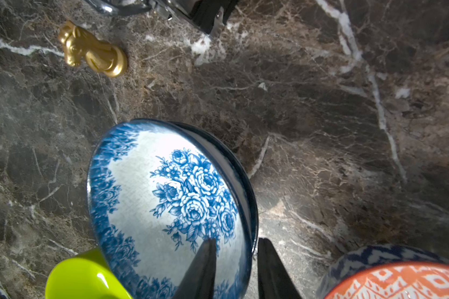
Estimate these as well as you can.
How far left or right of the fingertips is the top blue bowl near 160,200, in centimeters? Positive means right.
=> -6.2
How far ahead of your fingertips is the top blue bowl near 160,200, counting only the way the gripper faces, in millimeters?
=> 51
